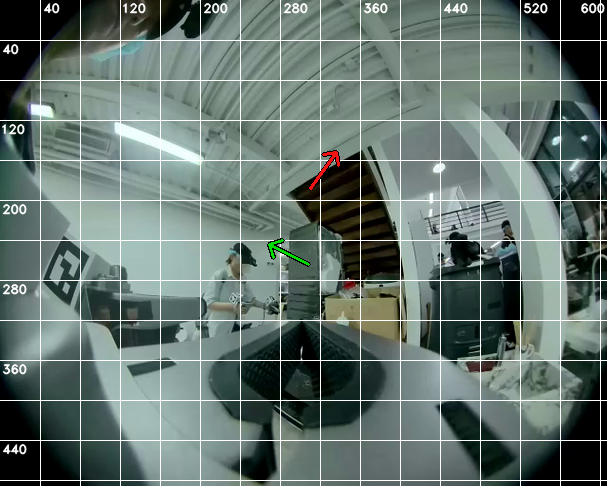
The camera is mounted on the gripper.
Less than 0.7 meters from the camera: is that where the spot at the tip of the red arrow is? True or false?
false
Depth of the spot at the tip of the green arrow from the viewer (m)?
roughly 3.27 meters
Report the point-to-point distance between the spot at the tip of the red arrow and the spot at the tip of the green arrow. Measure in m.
roughly 2.41 meters
